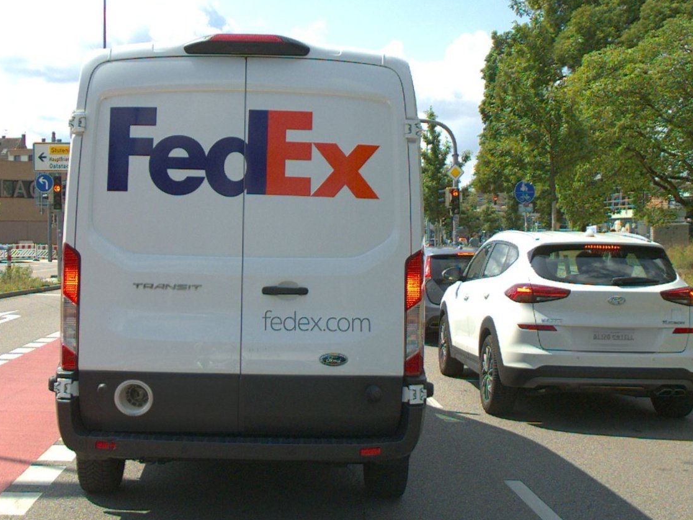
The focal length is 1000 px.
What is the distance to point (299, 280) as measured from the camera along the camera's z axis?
5140 mm

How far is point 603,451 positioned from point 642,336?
1.36 m

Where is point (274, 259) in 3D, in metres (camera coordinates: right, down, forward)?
(-0.37, 0.00, 5.16)

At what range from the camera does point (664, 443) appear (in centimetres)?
816

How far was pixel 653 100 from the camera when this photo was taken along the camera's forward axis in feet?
109

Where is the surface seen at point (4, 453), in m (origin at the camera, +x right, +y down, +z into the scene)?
(-2.47, 1.33, 7.10)

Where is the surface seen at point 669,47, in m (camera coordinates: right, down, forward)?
(10.01, -6.30, 31.82)

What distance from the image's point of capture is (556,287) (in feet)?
28.7

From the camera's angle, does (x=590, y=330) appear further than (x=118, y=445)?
Yes

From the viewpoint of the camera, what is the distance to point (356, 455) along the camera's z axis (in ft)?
16.6

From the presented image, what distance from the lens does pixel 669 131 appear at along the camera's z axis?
31.8 m

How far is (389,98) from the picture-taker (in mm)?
5315

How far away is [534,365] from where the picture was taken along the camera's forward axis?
873 cm

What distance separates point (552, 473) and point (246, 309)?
9.84ft

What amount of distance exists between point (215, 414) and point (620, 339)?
15.5 ft

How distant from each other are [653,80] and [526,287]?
26.9 meters

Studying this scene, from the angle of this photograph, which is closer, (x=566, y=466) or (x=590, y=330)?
(x=566, y=466)

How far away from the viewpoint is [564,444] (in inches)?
326

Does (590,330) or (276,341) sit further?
(590,330)

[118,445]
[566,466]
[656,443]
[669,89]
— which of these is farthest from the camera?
[669,89]

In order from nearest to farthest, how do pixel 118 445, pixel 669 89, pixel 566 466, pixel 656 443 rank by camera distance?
pixel 118 445
pixel 566 466
pixel 656 443
pixel 669 89

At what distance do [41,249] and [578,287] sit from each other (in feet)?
210

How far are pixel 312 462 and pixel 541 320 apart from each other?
13.6 feet
